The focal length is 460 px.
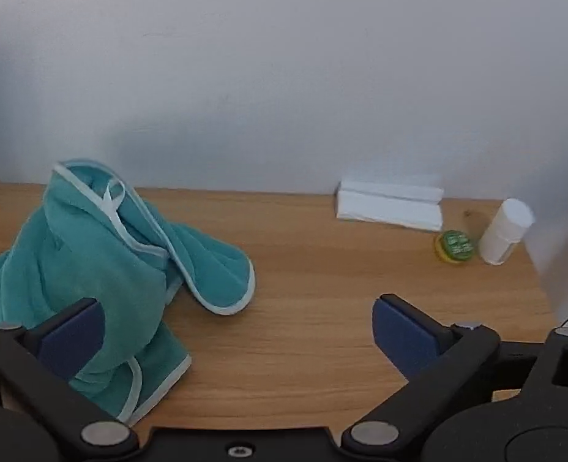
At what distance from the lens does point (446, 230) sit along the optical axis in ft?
1.570

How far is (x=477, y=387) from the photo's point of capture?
0.078 m

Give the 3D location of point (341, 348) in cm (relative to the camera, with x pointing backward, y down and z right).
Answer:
(-37.5, 10.0, 5.0)

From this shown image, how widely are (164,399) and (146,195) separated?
0.709 feet

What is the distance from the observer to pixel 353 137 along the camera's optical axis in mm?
434

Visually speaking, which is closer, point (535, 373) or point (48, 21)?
point (535, 373)

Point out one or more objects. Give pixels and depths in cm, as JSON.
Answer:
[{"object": "folded white paper", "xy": [390, 201], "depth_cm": 48.5}, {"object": "towel", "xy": [99, 261], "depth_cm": 31.9}, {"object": "white container", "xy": [504, 232], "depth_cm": 43.2}]

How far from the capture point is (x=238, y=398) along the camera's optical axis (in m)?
0.334

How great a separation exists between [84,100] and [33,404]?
0.368 m

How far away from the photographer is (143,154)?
0.424 metres

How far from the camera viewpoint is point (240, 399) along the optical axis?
33.5 cm

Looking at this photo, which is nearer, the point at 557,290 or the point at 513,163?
the point at 513,163

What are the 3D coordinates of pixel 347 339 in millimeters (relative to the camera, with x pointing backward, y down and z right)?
(-381, 93, 55)

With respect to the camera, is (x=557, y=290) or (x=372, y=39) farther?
(x=557, y=290)

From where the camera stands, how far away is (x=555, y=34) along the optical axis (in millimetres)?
354

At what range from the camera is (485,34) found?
0.353 meters

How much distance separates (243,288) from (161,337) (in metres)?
0.080

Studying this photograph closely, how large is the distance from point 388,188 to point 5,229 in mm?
404
